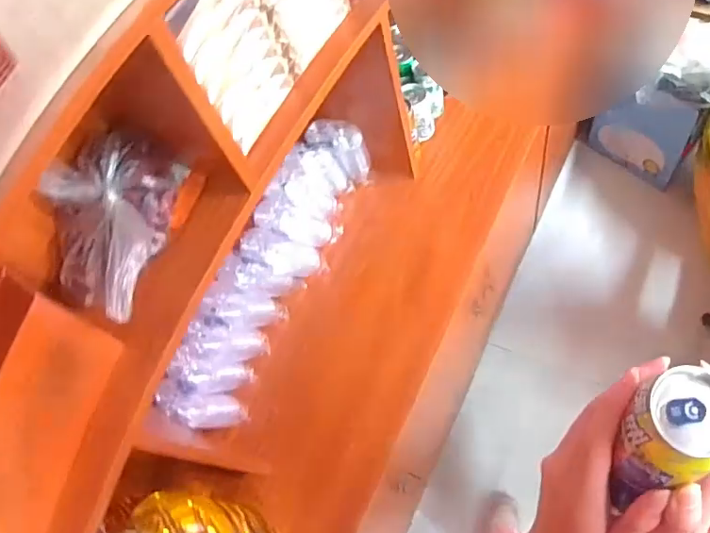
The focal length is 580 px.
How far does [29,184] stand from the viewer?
355 millimetres

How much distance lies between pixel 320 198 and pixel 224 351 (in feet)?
1.012

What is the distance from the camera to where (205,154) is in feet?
2.159

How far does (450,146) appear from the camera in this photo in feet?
3.612

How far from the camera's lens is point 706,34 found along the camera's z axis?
51.06 inches

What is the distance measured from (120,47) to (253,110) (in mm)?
248

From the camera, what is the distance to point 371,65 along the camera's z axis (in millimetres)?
998

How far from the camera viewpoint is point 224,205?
0.627 m

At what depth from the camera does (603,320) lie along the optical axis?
162.2cm

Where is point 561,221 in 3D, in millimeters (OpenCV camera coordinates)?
(653, -148, 1755)

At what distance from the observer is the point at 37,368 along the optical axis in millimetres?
468

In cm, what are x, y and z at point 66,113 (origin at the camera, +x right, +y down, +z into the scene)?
(-20.8, -10.8, 36.3)

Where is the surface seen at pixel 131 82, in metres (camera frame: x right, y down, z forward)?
(-0.258, -0.204, 0.595)

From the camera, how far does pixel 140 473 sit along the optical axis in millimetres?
903
